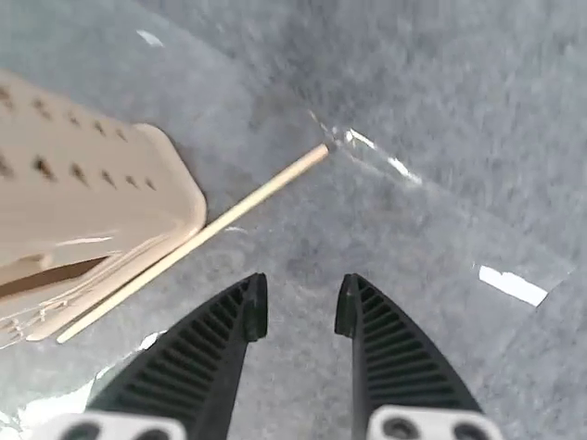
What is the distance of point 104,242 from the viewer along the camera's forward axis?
0.516 ft

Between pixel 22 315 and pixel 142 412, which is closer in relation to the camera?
pixel 142 412

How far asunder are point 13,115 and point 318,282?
153 mm

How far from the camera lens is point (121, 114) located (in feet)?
0.802

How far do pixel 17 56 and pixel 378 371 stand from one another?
280 mm

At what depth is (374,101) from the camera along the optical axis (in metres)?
0.219

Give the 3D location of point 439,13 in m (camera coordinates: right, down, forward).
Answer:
(0.074, -0.105, 0.213)

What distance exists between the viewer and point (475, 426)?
0.073 metres

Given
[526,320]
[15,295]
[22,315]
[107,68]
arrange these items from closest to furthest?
1. [15,295]
2. [22,315]
3. [526,320]
4. [107,68]

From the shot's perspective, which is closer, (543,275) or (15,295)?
(15,295)

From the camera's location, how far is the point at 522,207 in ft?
0.677

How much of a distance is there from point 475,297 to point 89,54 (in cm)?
25.4

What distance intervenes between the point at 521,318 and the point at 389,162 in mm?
102

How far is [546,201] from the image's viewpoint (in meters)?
0.204

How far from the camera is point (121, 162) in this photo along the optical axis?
0.572 feet

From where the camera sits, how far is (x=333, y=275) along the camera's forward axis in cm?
22.3

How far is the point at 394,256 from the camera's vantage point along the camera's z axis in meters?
0.217

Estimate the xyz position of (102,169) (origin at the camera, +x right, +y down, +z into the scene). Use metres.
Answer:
(-0.070, -0.018, 0.156)

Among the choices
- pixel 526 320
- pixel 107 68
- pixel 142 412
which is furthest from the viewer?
pixel 107 68

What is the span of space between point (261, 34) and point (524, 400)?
23.4 cm

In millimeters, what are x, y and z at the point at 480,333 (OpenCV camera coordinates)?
(95, 58, 211)

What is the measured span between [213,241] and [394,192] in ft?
0.336

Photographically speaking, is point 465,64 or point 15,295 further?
point 465,64
